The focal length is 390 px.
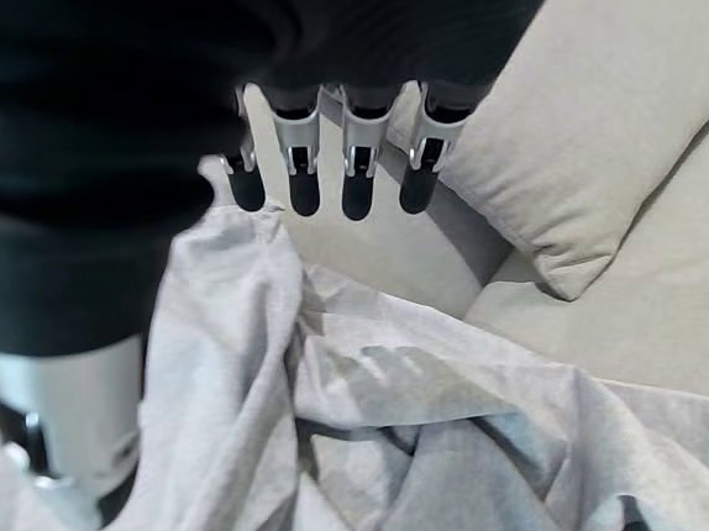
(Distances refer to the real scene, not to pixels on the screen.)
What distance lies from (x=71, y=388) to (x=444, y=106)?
0.11m

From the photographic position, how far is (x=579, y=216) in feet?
1.15

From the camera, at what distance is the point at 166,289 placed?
0.24 m

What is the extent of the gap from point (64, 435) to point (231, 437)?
4.15 inches

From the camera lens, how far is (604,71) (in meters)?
0.34

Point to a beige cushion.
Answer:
(593, 127)

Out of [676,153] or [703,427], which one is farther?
[676,153]

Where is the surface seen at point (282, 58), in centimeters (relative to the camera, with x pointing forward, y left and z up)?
(6.5, 1.2, 3.4)

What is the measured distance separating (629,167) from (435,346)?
0.762ft

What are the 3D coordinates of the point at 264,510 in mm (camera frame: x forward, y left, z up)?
(155, 37, -101)

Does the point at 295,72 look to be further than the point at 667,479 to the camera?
No

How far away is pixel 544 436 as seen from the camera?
181 mm

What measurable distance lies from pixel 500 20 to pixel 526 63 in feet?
1.02

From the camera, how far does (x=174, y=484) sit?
0.17 m

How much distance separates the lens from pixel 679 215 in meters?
0.34

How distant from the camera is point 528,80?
1.105 ft

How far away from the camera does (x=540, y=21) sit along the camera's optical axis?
1.081 feet

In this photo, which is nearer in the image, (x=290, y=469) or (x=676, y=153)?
(x=290, y=469)
